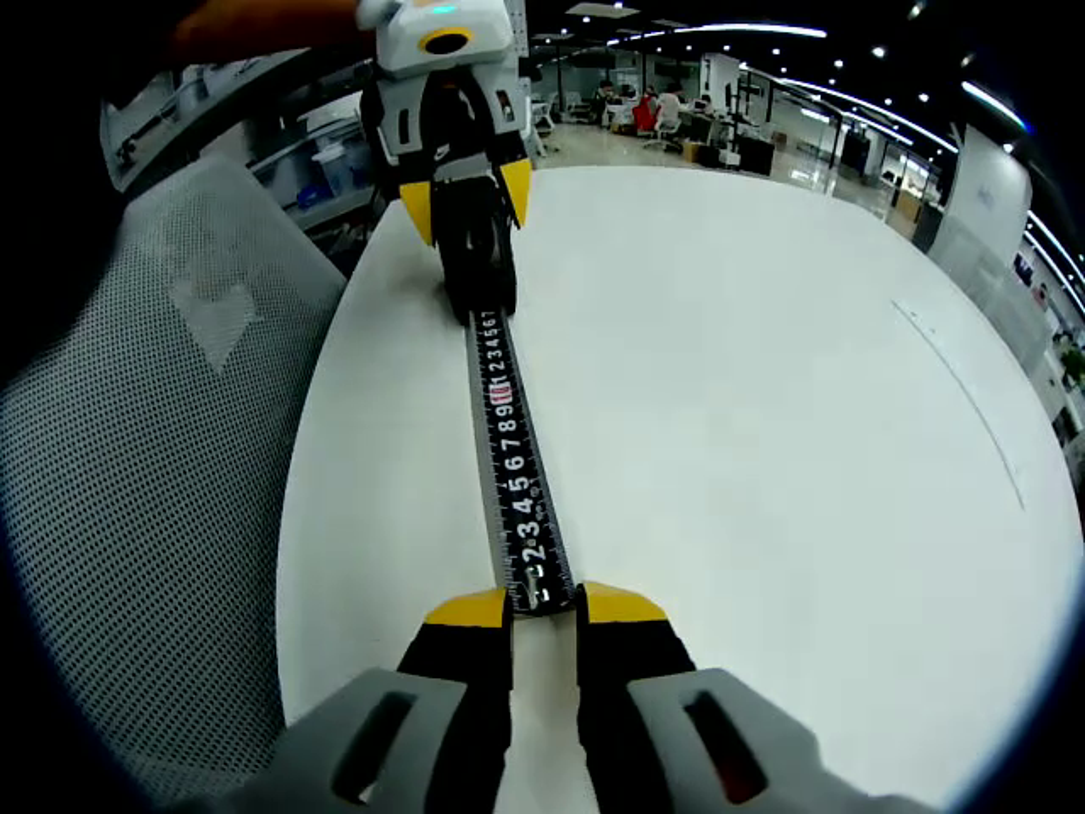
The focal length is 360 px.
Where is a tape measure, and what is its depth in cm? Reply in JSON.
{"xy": [521, 521], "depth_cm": 13.0}
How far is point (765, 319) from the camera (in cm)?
22.2
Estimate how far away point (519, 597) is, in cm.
11.1
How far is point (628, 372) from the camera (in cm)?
19.4
